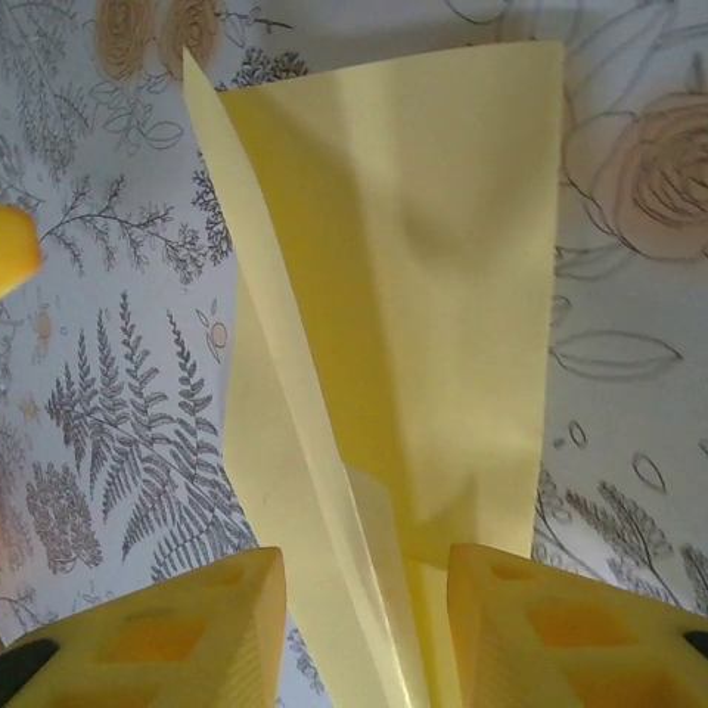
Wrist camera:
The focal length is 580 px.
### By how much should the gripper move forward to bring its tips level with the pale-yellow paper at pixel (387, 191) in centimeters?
4.9

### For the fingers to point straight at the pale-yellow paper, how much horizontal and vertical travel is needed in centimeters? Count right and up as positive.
0.5, 5.2

